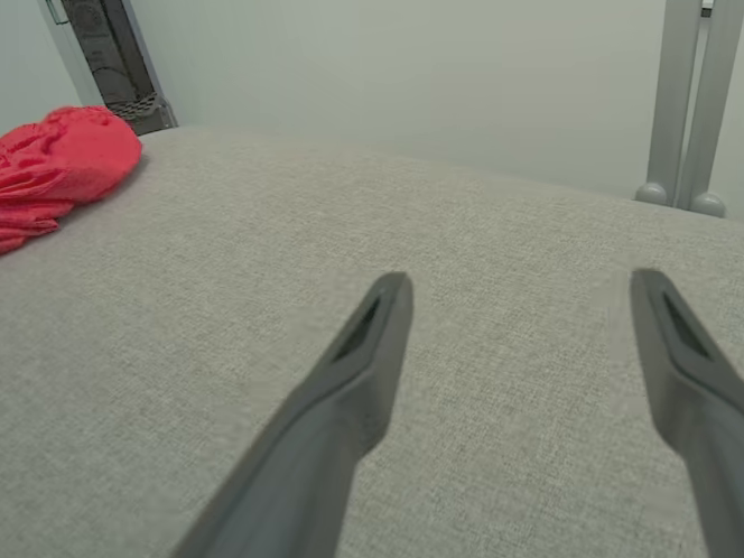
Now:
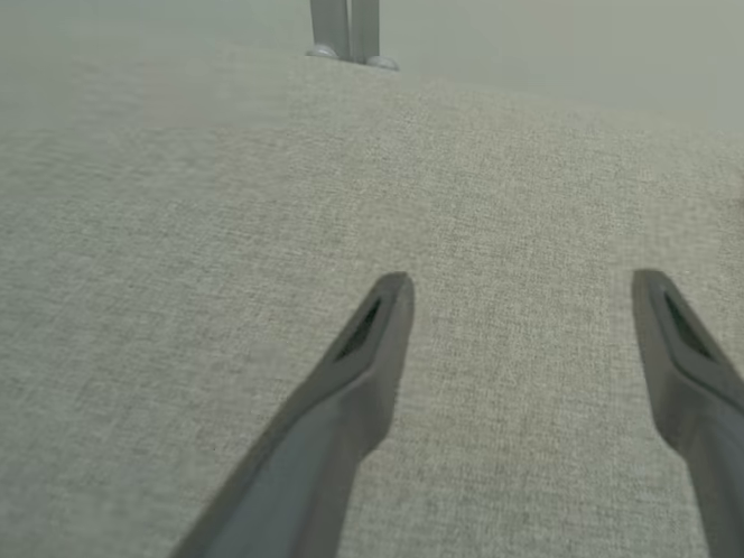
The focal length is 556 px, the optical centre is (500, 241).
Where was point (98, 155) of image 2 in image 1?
[619, 318]
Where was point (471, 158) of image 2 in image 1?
out of view
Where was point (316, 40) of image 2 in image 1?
[648, 179]
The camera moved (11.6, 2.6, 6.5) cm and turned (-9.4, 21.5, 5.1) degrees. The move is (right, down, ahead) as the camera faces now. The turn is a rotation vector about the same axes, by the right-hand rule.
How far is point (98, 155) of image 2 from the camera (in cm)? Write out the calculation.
In image 1: (619, 318)
Lens distortion: small
Without the rotation = (619, 318) rotated by (9.4, -21.5, -5.1) degrees = (410, 224)
Shift in x = 410 − 98 = 312 px
Pixels from centre = 410 − 500 = -90 px
Depth = (focal length × move right − pixels from centre × move ahead) ÷ shift = (556 × 11.6 − (-90) × 6.5) ÷ 312 = (6449.6 − (-585)) ÷ 312 = 7034.6 ÷ 312 = 22.5 cm
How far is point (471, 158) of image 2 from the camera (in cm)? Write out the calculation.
In image 1: out of view, so can't triangulate
Depth ≈ 26.1 cm
